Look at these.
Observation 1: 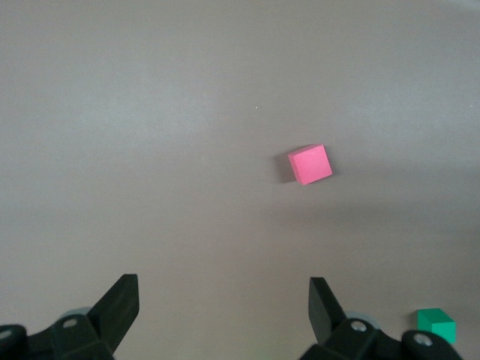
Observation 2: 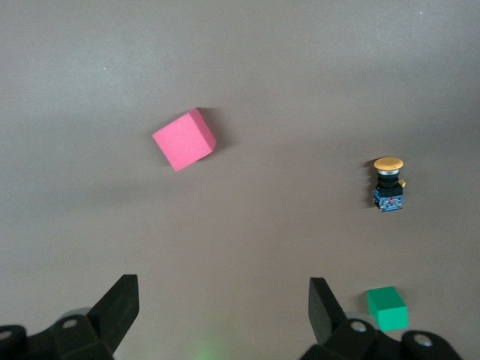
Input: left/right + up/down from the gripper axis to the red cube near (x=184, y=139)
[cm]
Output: Shift it 6.6 cm left and 10.0 cm up.
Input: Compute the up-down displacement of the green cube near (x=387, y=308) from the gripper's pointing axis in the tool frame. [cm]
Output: Roughly 17.7 cm down.
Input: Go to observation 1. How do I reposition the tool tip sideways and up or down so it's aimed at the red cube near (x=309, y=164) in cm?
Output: Shift 13.4 cm right and 6.3 cm up.
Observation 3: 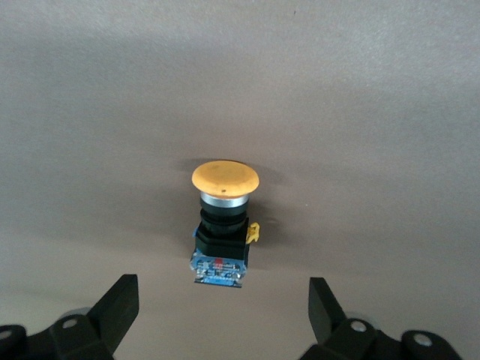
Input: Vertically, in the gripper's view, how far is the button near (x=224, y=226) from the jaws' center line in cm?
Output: Around 3.6 cm up, I think.
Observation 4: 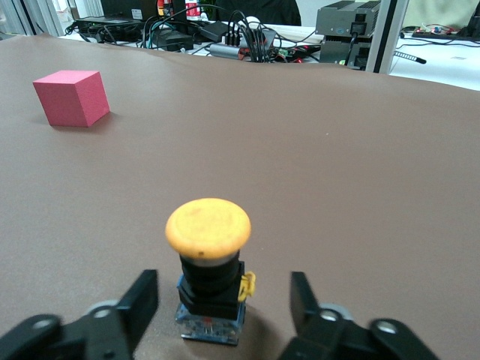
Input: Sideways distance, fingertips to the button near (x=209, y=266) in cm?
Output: Maybe 0.4 cm left.
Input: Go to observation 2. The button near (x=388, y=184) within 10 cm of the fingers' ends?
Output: no
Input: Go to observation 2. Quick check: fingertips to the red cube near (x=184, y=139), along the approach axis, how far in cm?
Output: Approx. 22.8 cm.
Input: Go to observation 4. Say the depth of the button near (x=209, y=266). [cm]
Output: Close to 12.2 cm.
